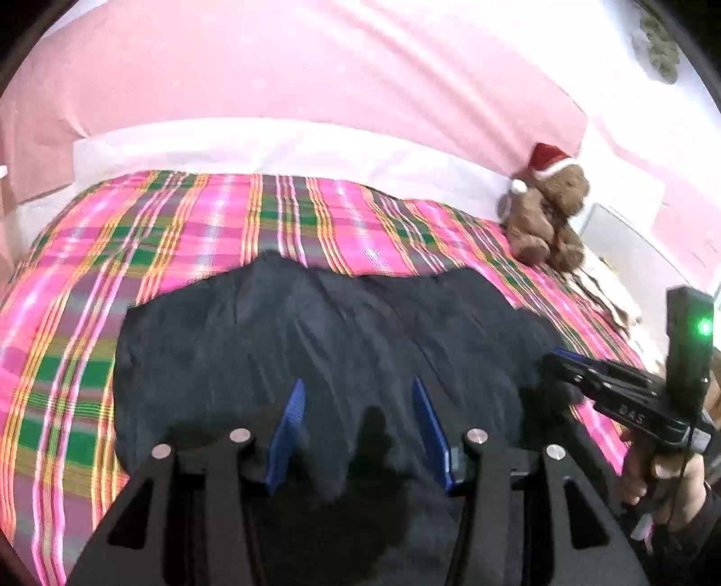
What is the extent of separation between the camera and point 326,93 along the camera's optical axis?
0.517 m

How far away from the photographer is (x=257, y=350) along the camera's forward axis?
0.190 metres

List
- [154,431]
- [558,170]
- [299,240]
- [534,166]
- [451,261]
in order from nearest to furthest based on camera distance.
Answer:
[154,431] → [299,240] → [451,261] → [558,170] → [534,166]

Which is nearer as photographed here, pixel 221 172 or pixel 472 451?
pixel 472 451

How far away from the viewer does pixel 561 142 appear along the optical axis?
27.25 inches

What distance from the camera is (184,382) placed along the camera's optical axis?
0.518 ft

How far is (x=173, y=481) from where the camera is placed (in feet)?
0.160

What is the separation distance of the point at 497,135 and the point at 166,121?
3.089 ft

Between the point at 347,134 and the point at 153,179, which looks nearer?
the point at 153,179

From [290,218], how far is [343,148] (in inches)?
11.79

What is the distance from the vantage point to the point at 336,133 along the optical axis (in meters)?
0.598

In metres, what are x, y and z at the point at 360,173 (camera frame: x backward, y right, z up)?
(-0.691, 0.013, 0.368)

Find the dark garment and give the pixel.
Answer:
(334, 325)

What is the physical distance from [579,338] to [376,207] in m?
0.584

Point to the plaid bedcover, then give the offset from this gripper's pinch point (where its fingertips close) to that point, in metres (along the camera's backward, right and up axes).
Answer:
(180,226), offset (-0.244, -0.287, 0.171)

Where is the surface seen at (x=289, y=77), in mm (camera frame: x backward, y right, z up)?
(-467, -157, 543)

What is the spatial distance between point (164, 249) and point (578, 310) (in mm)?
963

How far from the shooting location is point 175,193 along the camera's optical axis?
0.442 metres

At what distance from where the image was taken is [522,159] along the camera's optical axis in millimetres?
732
